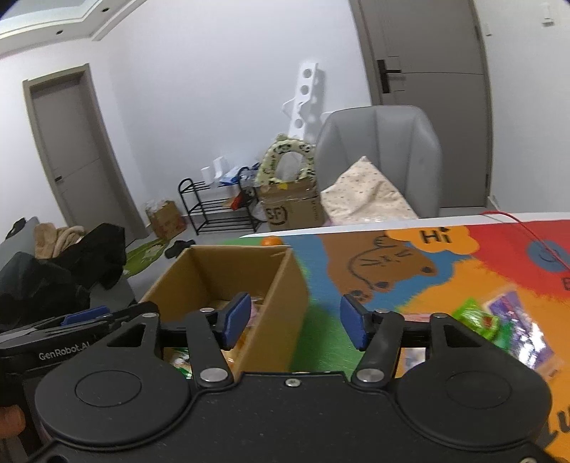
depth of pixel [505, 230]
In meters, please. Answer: approx. 0.37 meters
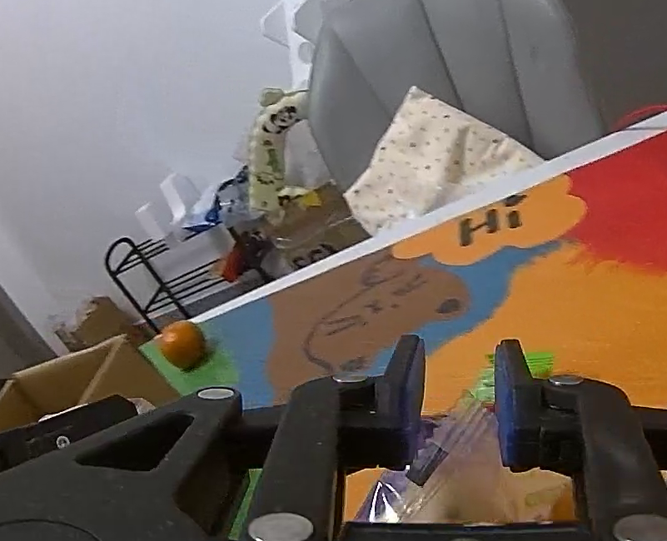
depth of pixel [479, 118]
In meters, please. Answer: approx. 0.99 meters
